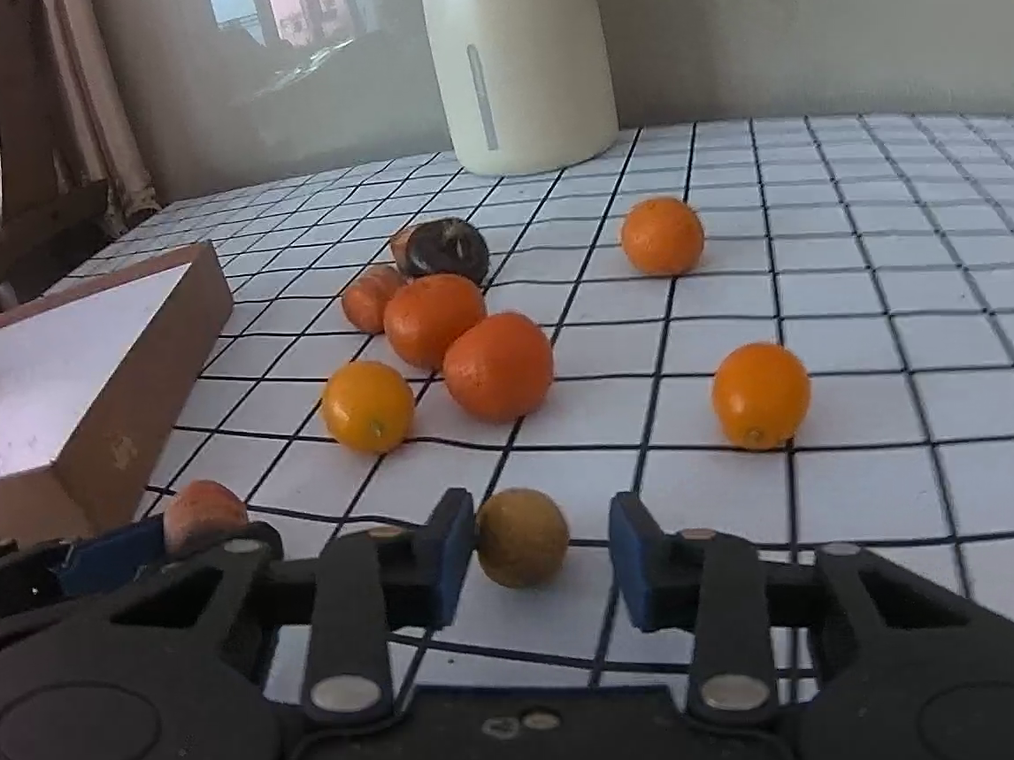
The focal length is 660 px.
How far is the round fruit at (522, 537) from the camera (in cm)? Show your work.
Actual size ≈ 2.7 cm
Endpoints: (521, 487), (525, 588)
Apparent size = √((525 − 521)² + (588 − 487)²) = 101 px
Depth = focal length × actual size / apparent size = 660 × 2.7 / 101 = 17.6 cm
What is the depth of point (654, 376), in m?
0.24
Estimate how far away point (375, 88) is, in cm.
60.8
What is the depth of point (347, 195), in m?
0.53
